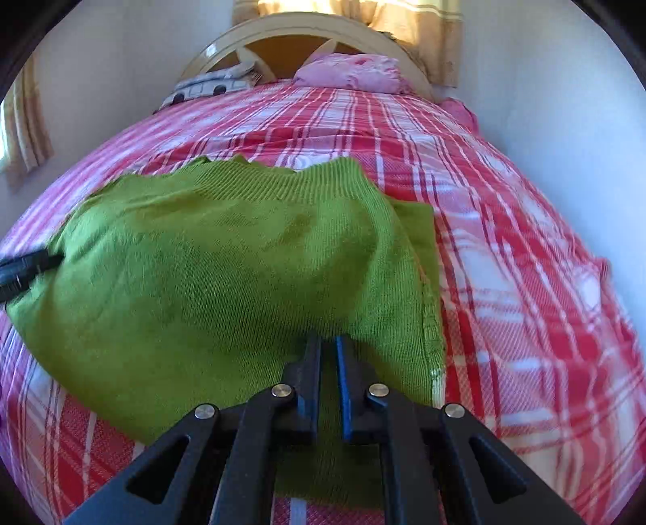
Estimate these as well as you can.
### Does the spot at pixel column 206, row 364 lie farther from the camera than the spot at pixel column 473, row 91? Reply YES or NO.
NO

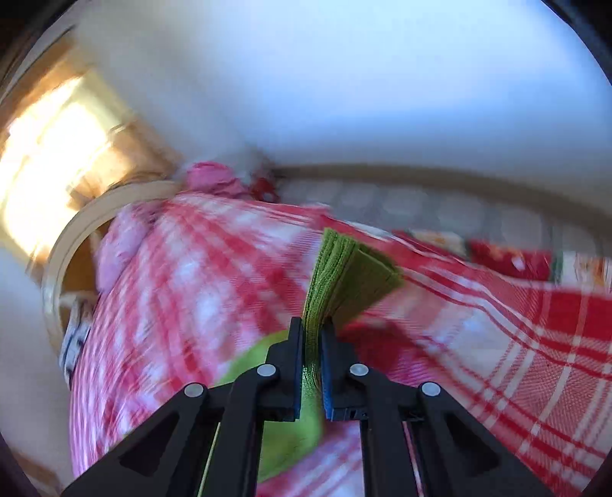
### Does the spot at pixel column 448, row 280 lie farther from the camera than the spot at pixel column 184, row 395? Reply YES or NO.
YES

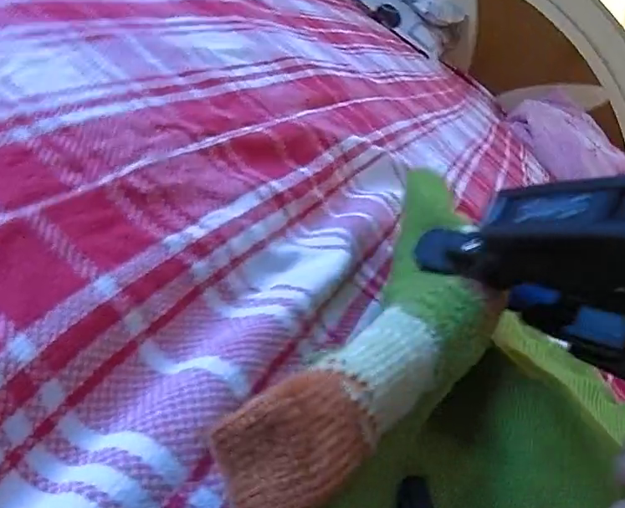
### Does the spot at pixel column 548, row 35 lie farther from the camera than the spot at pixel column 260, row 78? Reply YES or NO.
YES

